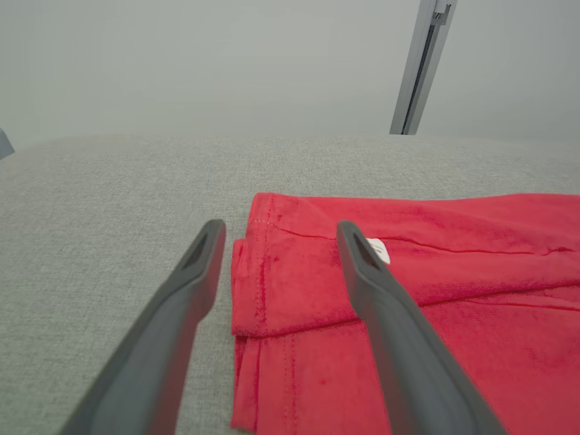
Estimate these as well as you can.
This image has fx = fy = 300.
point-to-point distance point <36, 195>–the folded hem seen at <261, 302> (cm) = 25
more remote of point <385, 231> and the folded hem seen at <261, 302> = point <385, 231>
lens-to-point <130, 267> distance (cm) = 20
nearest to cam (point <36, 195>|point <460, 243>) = point <460, 243>
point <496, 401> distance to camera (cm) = 13
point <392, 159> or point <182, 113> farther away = point <182, 113>
